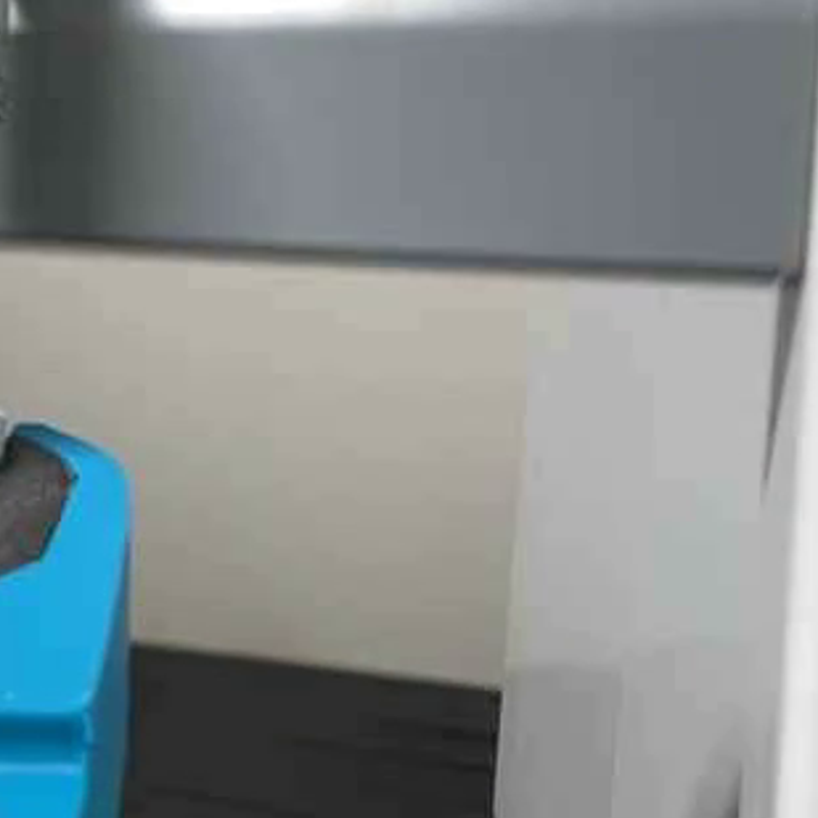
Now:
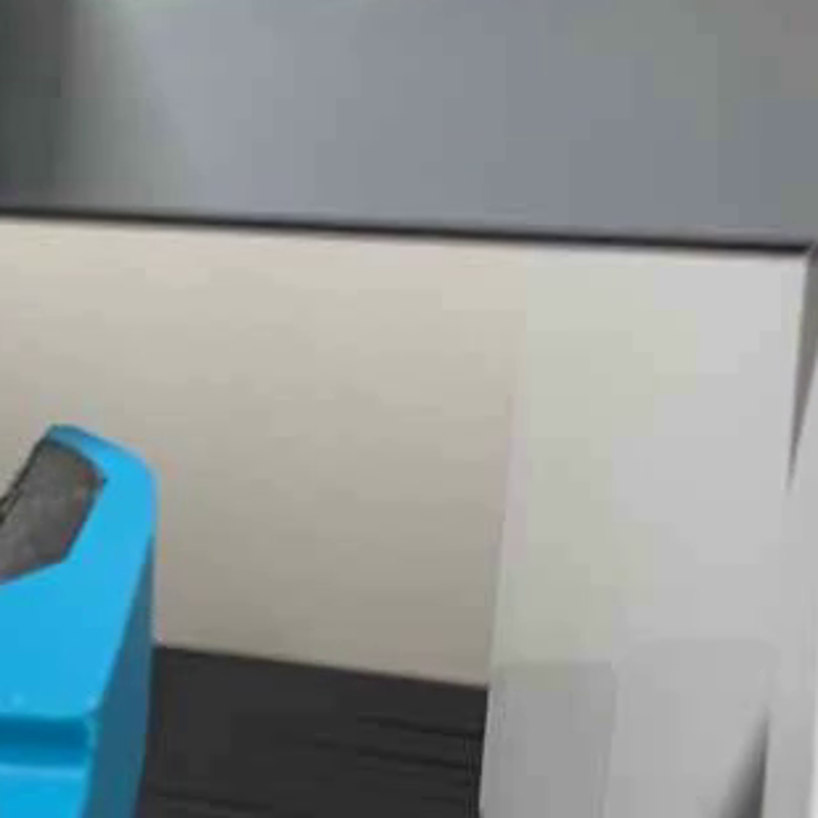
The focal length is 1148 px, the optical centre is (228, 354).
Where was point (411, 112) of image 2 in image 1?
[399, 144]
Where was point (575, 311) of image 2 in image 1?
[580, 321]
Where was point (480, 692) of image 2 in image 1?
[493, 697]
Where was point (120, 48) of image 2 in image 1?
[124, 85]
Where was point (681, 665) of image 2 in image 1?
[680, 671]
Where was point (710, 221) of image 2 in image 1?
[683, 247]
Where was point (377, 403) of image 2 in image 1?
[391, 410]
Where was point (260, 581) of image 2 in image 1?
[277, 586]
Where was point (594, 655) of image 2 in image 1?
[599, 660]
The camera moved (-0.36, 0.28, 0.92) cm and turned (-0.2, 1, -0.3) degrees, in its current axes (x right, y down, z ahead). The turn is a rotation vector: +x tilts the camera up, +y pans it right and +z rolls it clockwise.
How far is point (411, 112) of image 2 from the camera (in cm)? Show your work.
Same point in image 1: (399, 144)
Lens distortion: small
With the camera's turn undone = (399, 144) rotated by (0.2, -1, 0.3) degrees = (380, 141)
Disparity in x = 380 - 411 = -31 px
Pixels from centre = 380 - 228 = 152 px
Depth = (focal length * move right - pixels from centre * move ahead) / disparity = (1148 * (-0.36) - 152 * 0.92) / (-31) = (-413.28 - 139.84) / (-31) = -553.12 / (-31) = 17.8 cm
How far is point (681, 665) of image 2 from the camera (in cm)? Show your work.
Same point in image 1: (680, 671)
Lens distortion: small
With the camera's turn undone = (680, 671) rotated by (0.2, -1, 0.3) degrees = (655, 667)
Disparity in x = 655 - 681 = -26 px
Pixels from centre = 655 - 228 = 427 px
Depth = (focal length * move right - pixels from centre * move ahead) / disparity = (1148 * (-0.36) - 427 * 0.92) / (-26) = (-413.28 - 392.84) / (-26) = -806.12 / (-26) = 31.0 cm
